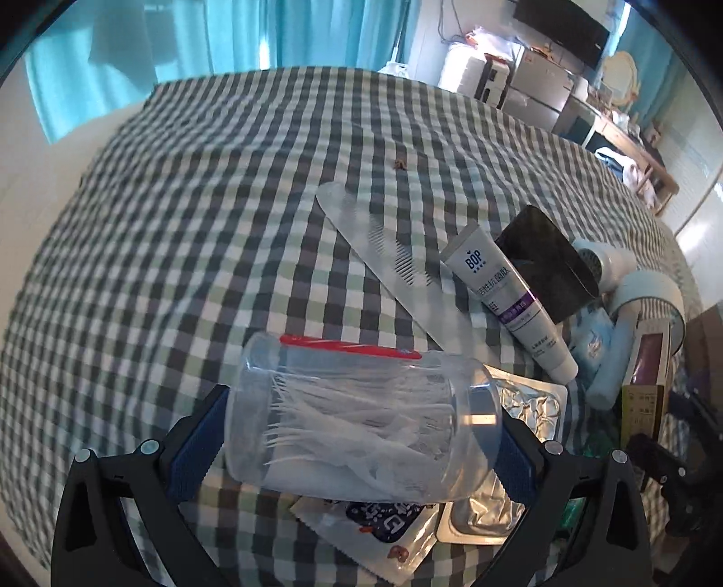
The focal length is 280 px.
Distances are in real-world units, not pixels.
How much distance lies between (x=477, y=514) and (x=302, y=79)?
403mm

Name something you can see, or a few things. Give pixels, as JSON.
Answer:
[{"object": "clear floss-pick jar", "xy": [362, 420]}]

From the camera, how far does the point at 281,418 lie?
0.259 feet

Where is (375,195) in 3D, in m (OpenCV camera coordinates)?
(0.017, -0.080, 0.183)

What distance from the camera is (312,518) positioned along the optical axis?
97 mm

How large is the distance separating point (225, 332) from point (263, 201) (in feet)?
0.307

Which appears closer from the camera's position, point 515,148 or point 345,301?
point 345,301

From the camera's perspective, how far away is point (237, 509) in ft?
0.309

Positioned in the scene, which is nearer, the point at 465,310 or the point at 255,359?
the point at 255,359

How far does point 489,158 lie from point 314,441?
0.282m

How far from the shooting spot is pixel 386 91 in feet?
0.772

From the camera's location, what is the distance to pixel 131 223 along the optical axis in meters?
0.158

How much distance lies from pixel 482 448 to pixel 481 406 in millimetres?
15

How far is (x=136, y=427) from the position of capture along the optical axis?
0.328 feet

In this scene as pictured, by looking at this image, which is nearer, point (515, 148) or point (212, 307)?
point (212, 307)

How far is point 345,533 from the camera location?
93 mm

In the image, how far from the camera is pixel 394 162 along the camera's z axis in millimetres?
201

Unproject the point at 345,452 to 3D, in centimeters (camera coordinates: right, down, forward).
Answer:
(-0.2, 4.3, 7.7)
